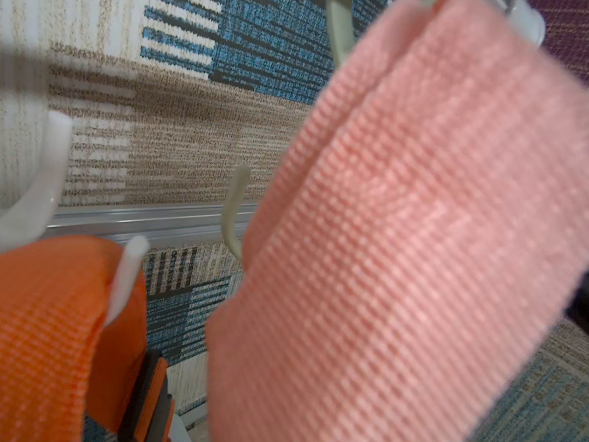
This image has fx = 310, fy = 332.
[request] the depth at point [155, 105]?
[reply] approximately 280 mm
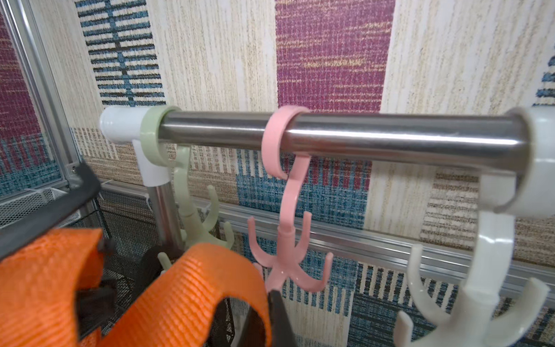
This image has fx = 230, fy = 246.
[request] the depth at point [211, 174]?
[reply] approximately 426 mm
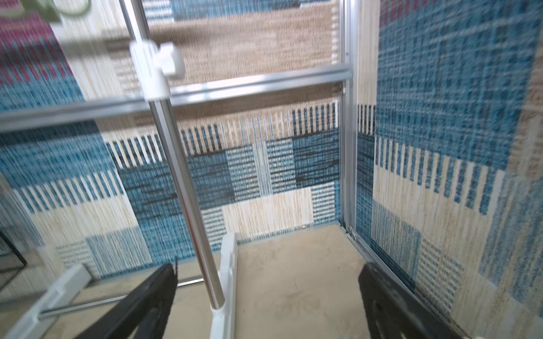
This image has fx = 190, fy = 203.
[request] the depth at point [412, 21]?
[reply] approximately 274 mm
